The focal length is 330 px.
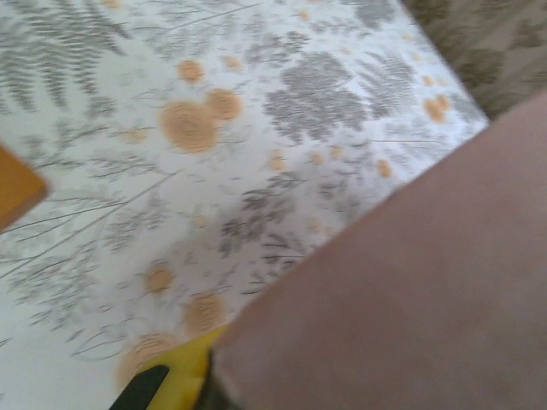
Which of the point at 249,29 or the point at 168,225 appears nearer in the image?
the point at 168,225

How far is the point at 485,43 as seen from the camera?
549 mm

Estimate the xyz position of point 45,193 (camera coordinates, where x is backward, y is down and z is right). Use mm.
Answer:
(-190, -7, -133)

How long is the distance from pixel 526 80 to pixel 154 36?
577 millimetres

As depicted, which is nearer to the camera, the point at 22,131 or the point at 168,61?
the point at 22,131

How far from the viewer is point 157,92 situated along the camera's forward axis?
0.26 m

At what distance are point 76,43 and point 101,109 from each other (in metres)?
0.06

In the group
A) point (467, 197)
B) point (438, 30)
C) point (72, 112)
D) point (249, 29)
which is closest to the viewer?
point (467, 197)

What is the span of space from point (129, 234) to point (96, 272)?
2.9 centimetres

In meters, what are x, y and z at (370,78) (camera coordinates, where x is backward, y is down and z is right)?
(-0.419, -0.161, 0.119)

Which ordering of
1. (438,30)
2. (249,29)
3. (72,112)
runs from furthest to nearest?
(438,30), (249,29), (72,112)

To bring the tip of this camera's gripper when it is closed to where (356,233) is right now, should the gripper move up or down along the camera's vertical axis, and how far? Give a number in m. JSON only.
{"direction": "up", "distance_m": 0.021}

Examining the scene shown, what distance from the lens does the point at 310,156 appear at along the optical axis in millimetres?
317

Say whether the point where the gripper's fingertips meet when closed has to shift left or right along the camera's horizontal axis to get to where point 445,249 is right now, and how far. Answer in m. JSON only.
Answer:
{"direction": "right", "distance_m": 0.083}

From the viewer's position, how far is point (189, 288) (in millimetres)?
218

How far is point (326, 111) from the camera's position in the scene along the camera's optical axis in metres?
0.35

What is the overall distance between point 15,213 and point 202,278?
112 millimetres

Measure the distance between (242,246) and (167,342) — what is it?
0.08 m

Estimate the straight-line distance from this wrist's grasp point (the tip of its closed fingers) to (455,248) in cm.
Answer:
11.5

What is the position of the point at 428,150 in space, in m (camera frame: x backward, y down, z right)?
(-0.427, -0.071, 0.196)

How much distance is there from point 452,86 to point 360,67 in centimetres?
21.6

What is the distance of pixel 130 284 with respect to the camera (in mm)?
201

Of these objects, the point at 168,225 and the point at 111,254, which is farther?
the point at 168,225

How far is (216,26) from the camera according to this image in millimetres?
315

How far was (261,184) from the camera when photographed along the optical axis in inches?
10.89

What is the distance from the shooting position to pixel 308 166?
31.0 cm

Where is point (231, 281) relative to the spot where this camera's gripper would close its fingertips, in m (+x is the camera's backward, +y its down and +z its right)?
(-0.140, 0.019, -0.034)
